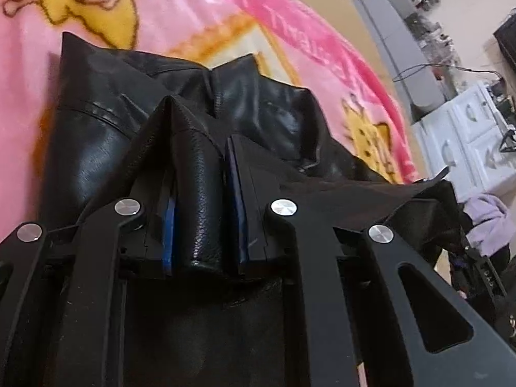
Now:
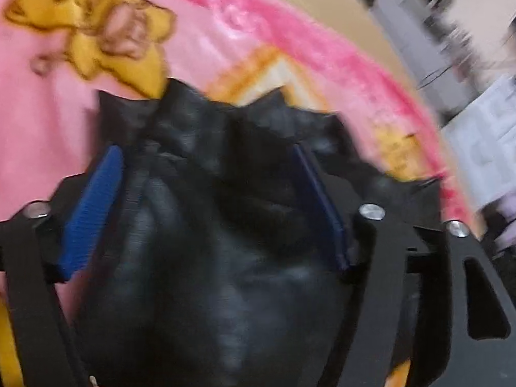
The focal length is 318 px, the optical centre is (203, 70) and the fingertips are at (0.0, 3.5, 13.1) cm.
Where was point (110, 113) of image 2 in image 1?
[73, 59]
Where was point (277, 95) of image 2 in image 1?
[249, 61]
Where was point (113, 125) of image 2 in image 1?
[74, 72]
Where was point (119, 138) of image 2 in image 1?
[79, 83]
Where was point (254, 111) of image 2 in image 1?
[224, 74]
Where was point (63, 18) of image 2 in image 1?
out of view
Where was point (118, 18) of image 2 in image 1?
out of view
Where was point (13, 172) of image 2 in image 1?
out of view
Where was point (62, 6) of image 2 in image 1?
out of view
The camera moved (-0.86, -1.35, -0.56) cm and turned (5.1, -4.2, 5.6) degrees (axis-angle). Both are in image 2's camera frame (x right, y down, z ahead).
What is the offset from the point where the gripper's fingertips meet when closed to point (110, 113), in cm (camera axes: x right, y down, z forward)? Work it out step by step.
Same point in image 1: (73, 59)
Lens distortion: too large to triangulate
Estimated depth ≈ 22.6 cm
Right of the camera ≈ -6.9 cm
Down from the camera ≈ 3.2 cm
From the fingertips = (right, down, depth) − fingertips = (-6.9, 3.2, 22.6) − (0.0, 3.5, 13.1) = (-6.9, -0.3, 9.5) cm
Between the fingers? no
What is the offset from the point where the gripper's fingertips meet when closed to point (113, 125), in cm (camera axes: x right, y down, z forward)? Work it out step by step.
Same point in image 1: (74, 72)
Lens distortion: too large to triangulate
Estimated depth ≈ 21.9 cm
Right of the camera ≈ -6.4 cm
Down from the camera ≈ 3.9 cm
From the fingertips = (right, down, depth) − fingertips = (-6.4, 3.9, 21.9) − (0.0, 3.5, 13.1) = (-6.4, 0.4, 8.8) cm
Between the fingers? no
